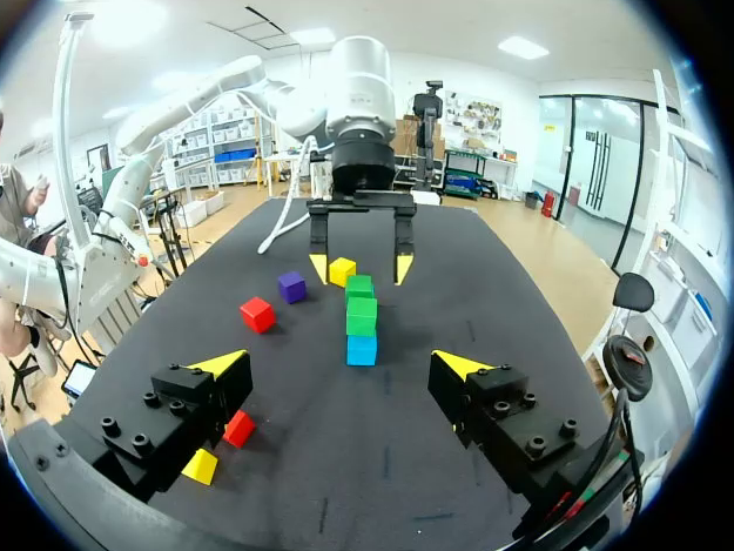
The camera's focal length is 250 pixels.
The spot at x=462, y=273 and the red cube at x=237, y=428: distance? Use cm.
approx. 40.9 cm

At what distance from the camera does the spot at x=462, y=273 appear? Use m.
approx. 0.428 m

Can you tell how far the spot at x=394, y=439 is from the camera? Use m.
approx. 0.188 m

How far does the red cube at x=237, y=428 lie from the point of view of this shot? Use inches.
approx. 6.2 in

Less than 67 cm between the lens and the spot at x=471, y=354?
yes

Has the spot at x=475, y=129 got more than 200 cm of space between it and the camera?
yes

